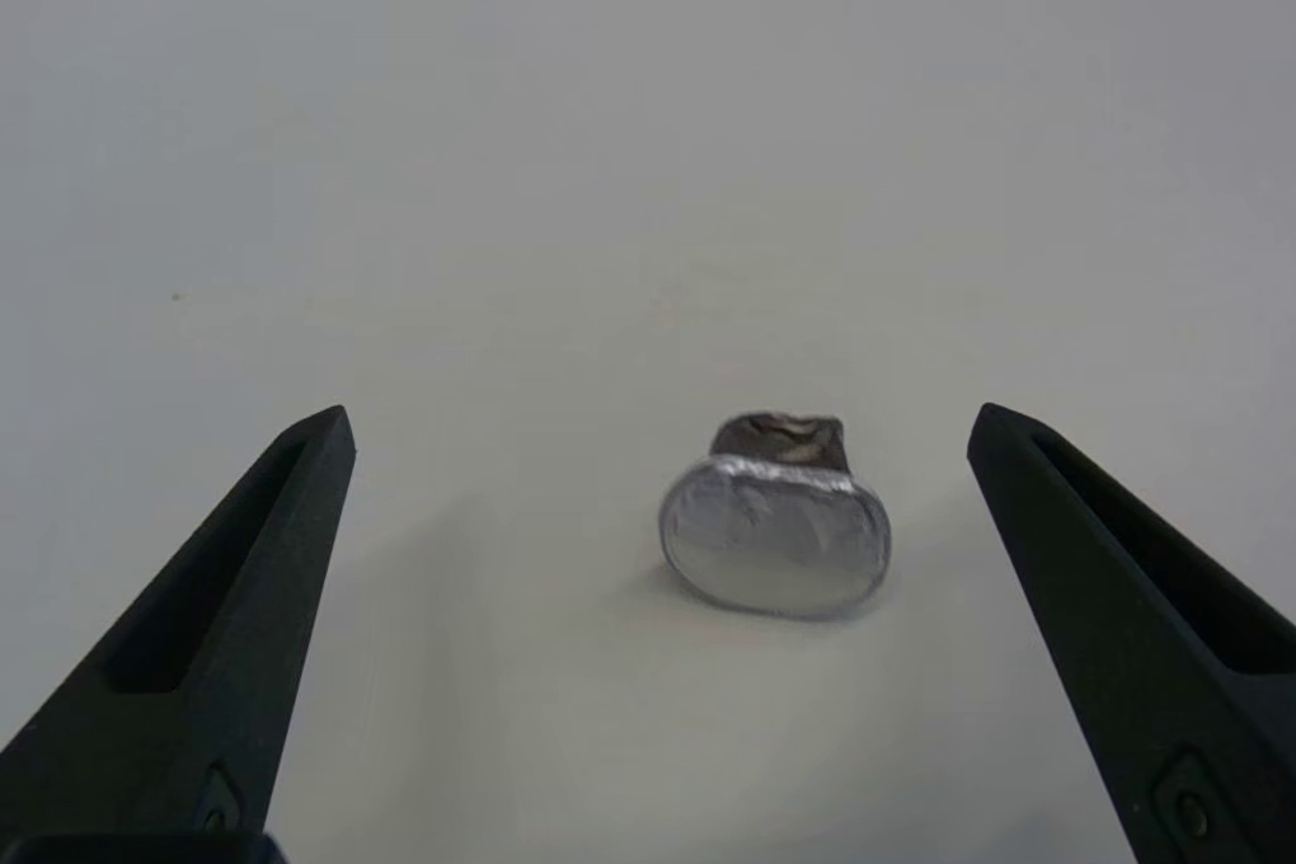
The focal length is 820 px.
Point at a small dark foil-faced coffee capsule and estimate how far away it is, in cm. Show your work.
Location: (776, 535)
Edge pixels: (660, 515), (886, 515)
Apparent span = 886 − 660 = 226 px
Actual span ≈ 3.4 cm
Distance = focal length × actual span ÷ apparent span = 820 × 3.4 ÷ 226 = 12.3 cm
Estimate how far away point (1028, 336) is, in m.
0.160
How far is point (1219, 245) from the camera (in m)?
0.164
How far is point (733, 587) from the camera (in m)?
0.137
